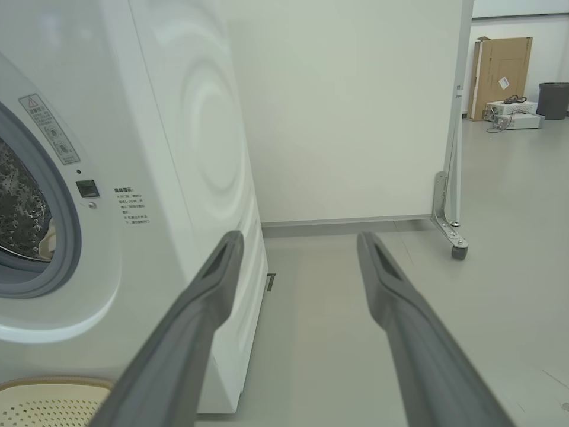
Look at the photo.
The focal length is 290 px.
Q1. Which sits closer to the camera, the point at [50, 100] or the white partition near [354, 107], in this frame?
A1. The point at [50, 100]

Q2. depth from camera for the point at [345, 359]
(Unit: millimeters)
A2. 608 mm

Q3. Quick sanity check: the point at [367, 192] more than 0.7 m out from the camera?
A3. Yes

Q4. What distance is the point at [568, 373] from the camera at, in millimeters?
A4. 494 mm

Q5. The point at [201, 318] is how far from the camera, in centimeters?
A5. 7.3 cm

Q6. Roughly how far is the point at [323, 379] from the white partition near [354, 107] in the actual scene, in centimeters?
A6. 75.4 cm

